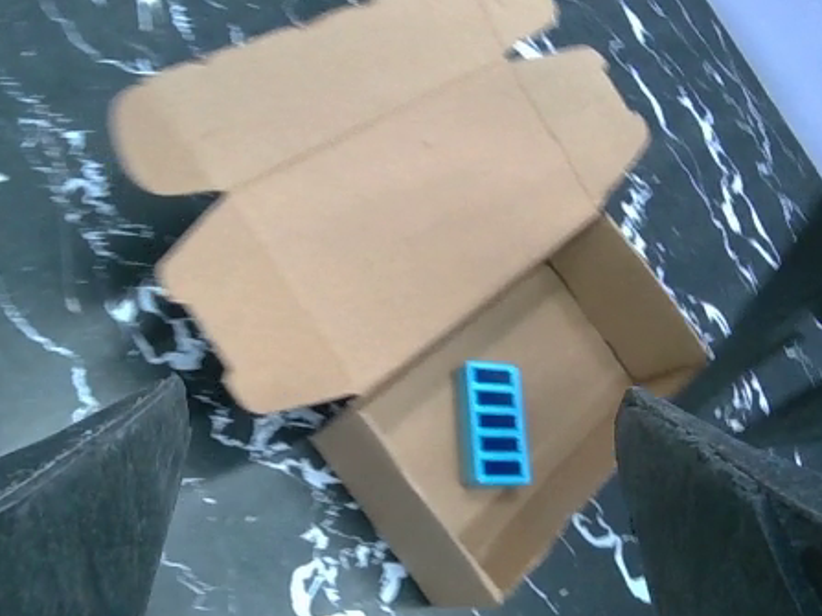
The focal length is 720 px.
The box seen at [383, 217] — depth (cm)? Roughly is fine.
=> 30
